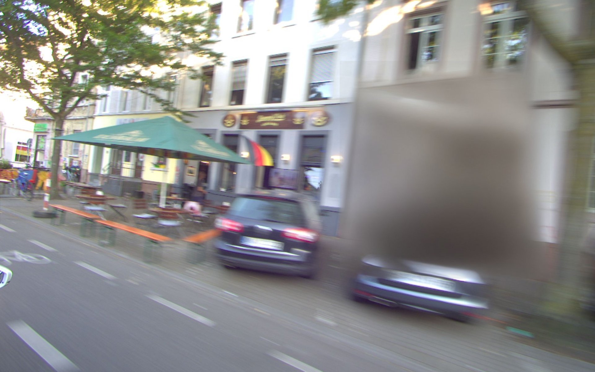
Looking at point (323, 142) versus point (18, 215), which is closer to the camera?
point (18, 215)

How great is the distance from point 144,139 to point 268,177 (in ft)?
34.4

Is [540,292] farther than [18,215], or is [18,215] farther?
[18,215]

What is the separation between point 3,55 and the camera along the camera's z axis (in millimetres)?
13560

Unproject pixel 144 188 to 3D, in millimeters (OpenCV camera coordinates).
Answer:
(-8523, -342, 16932)

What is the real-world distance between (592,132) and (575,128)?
0.71 ft

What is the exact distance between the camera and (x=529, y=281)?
24.2 ft

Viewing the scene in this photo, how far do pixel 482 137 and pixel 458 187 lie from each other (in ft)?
5.86

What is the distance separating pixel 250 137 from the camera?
11.1 m

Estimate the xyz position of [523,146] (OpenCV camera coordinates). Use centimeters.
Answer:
(603, -123, 821)

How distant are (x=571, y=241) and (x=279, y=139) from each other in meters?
9.97

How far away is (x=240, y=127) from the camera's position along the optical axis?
44.4 ft

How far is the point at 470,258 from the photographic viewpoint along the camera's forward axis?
11.9 ft

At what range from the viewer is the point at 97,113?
1994cm

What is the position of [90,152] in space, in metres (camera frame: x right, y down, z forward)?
(-13.67, -2.66, 20.05)

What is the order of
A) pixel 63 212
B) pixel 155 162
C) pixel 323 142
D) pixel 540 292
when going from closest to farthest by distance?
1. pixel 540 292
2. pixel 63 212
3. pixel 323 142
4. pixel 155 162

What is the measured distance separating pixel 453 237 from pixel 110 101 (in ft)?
72.5

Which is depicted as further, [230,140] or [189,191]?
[189,191]

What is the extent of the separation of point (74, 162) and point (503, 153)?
2444 centimetres

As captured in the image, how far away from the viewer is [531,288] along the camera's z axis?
671 cm

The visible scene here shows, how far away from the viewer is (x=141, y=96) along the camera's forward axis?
1766 cm

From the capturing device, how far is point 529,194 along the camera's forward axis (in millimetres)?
8105

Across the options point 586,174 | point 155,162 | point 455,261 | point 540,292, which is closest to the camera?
point 455,261
